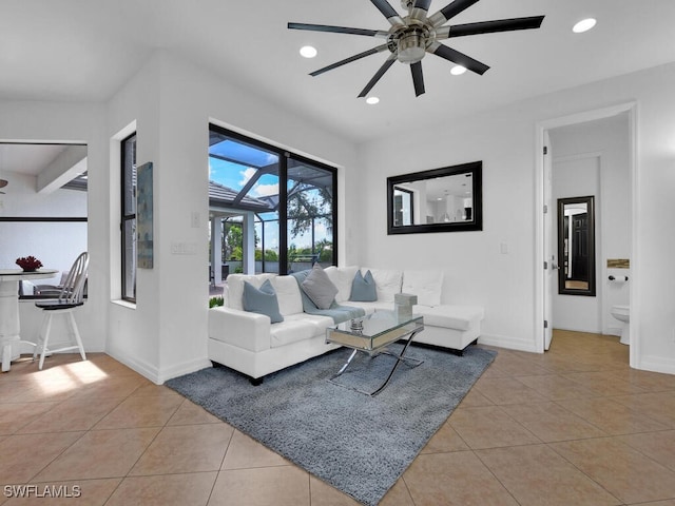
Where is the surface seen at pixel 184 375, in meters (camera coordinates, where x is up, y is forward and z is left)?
(-1.07, 2.80, 1.34)

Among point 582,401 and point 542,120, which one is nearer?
point 582,401

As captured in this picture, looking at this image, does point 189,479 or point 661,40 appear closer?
point 189,479

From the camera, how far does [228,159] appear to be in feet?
12.3

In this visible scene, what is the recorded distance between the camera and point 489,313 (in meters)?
3.85

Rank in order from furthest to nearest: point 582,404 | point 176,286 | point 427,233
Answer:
1. point 427,233
2. point 176,286
3. point 582,404

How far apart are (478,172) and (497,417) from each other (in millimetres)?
2858

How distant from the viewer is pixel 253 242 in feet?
13.9

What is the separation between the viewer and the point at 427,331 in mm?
3514

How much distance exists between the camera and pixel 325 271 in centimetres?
400

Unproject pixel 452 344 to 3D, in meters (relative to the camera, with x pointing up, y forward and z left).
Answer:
(-0.95, 3.35, -1.21)

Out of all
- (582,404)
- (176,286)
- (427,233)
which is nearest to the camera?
(582,404)

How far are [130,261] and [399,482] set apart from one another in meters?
3.50

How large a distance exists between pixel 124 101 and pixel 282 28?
1.90 meters

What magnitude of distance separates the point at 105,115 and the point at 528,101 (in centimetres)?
479

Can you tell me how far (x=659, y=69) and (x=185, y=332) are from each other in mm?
4967

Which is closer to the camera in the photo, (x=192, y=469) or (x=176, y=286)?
(x=192, y=469)

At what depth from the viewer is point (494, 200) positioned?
3.85 m

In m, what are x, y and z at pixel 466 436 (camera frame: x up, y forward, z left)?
(-1.10, 1.91, -0.77)

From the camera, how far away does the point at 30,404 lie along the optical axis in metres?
2.35

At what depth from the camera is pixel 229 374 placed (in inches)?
112

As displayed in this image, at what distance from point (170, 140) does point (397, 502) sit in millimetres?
3012

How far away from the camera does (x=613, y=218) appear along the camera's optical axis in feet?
13.9
